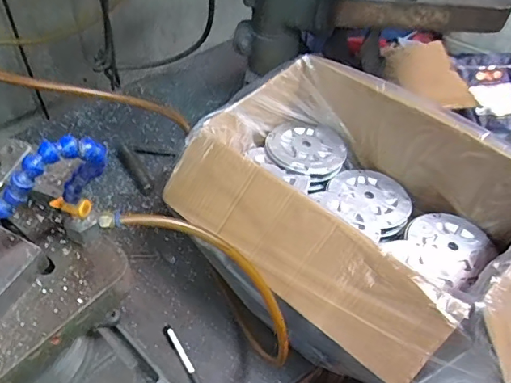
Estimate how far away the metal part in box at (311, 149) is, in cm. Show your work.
Edge pixels: (265, 137), (347, 160)
Real size ≈ 14.6 cm
Apparent size = √((347 − 265)² + (160 − 137)²) = 85 px
Focal length ≈ 470 px
Distance from the camera = focal length × real size ÷ apparent size = 470 × 14.6 ÷ 85 = 80.7 cm
